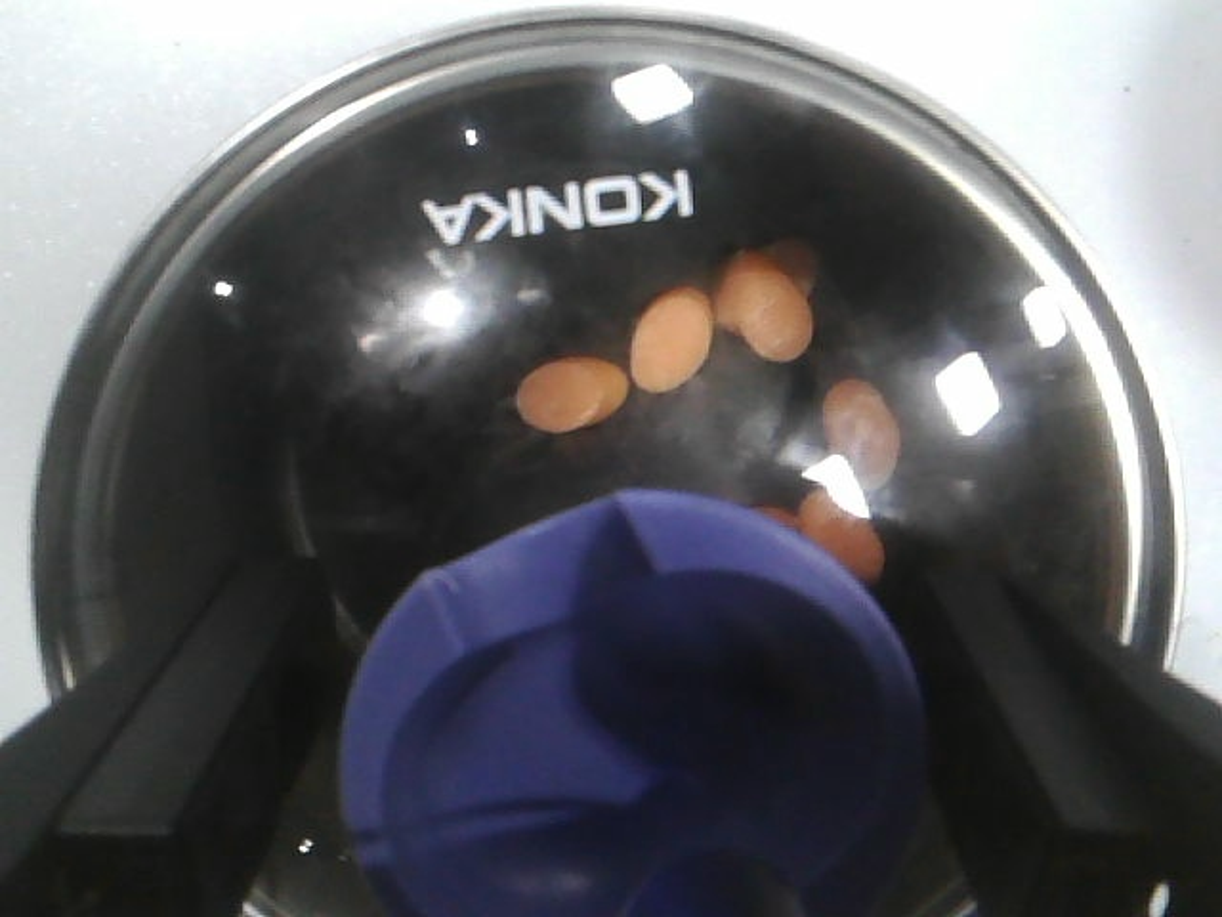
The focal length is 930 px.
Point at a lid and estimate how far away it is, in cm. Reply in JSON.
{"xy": [545, 266], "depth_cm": 21.1}
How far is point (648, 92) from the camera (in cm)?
17.5
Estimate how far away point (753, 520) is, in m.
0.09
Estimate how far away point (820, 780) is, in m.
0.09
